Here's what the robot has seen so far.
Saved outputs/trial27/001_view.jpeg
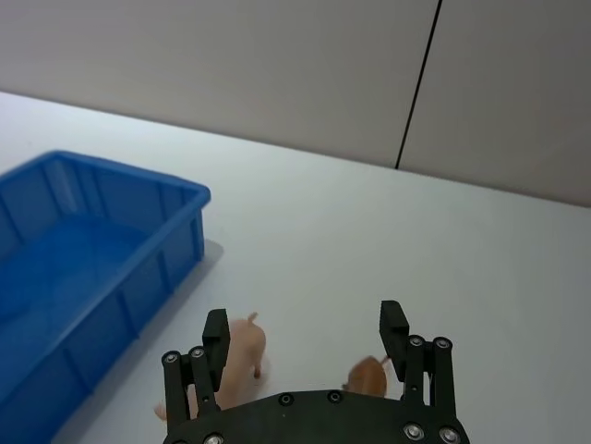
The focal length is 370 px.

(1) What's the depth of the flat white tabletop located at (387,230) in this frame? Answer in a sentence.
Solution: Its depth is about 40.9 centimetres.
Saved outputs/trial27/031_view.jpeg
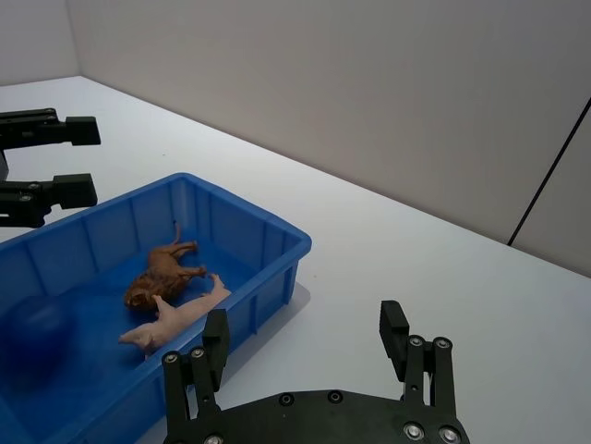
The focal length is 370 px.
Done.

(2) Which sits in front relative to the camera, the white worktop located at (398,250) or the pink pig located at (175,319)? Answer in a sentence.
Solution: The pink pig is closer.
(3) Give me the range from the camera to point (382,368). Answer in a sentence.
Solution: I'd say 31.0 centimetres.
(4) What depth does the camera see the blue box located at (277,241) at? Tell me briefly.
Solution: 34.9 centimetres or so.
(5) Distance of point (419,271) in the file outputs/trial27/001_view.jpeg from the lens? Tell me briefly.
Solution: Roughly 36.0 centimetres from the viewpoint.
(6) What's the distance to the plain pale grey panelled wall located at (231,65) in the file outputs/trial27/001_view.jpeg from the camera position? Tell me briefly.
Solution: Estimated at 51.6 centimetres.
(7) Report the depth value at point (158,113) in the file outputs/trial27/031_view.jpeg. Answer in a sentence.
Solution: The camera is 71.6 centimetres from point (158,113) in the file outputs/trial27/031_view.jpeg.
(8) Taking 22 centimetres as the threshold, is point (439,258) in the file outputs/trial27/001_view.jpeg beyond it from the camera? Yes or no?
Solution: yes
